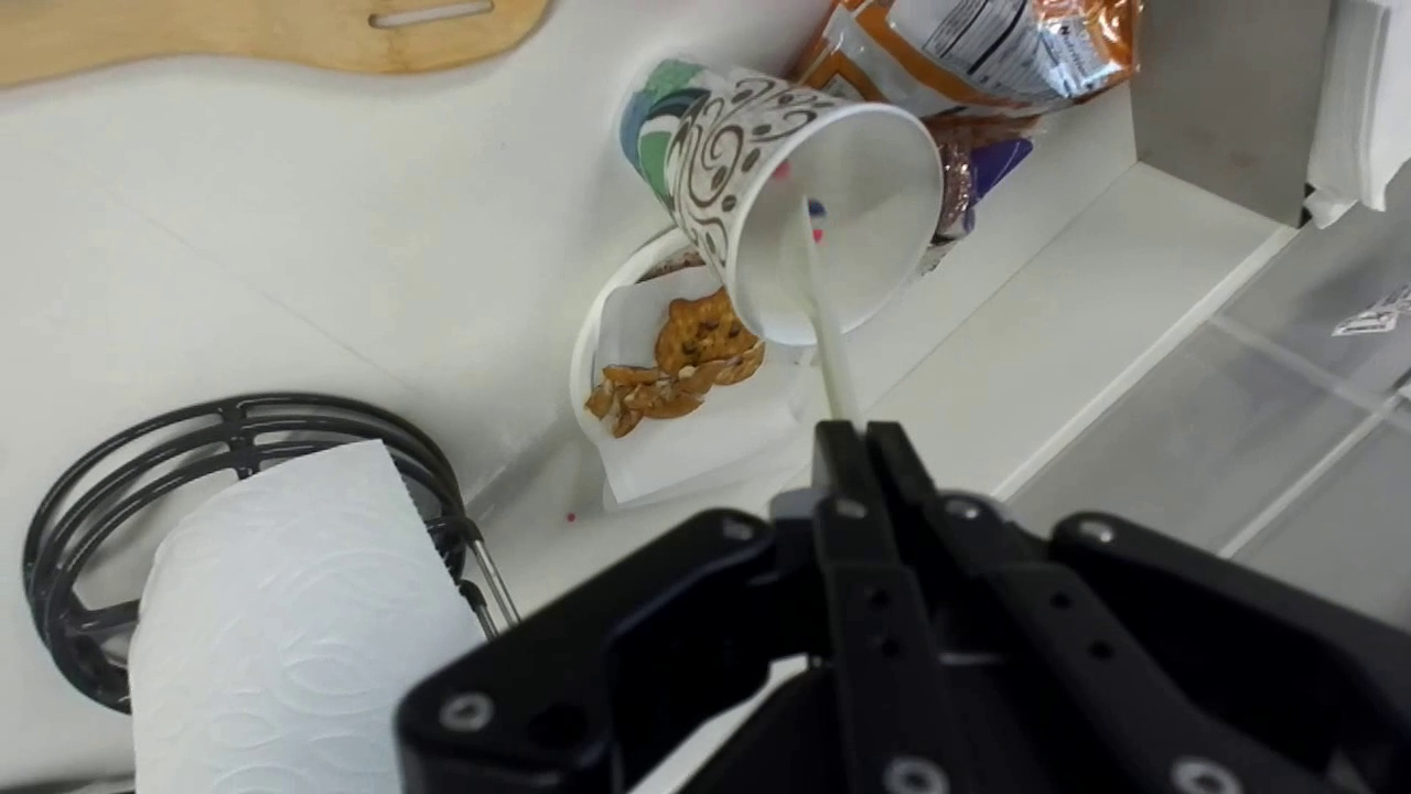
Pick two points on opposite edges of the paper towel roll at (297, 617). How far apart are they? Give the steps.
True size ≈ 12.1 cm
Edge pixels: (138, 617), (477, 617)
Size in pixels = 477 - 138 = 339 px
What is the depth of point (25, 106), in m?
0.232
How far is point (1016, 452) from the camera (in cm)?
48.5
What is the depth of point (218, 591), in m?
0.267
